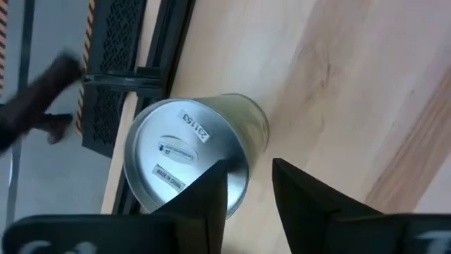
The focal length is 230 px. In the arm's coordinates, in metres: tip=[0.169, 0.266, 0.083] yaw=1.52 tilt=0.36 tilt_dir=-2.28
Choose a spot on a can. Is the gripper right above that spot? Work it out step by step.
Can: at (190, 132)
Where the gripper would land: (268, 140)
Offset right in the picture ~ -0.032 m
Offset up in the picture ~ 0.015 m
Picture right, in the arm's axes = (cos(yaw), sin(yaw)) = (cos(1.52), sin(1.52)) = (0.051, 0.999)
Picture up, in the arm's axes = (-sin(yaw), cos(yaw)) = (-0.999, 0.051)
Move = offset right * picture right + offset up * picture up = -0.032 * (0.051, 0.999) + 0.015 * (-0.999, 0.051) = (-0.017, -0.031) m
Target = tip + move = (0.169, 0.266) + (-0.017, -0.031) = (0.152, 0.235) m
Distance to move = sqrt((-0.017)**2 + (-0.031)**2) = 0.035 m
Lined up (within 0.02 m)? 0.035 >= 0.02, so no
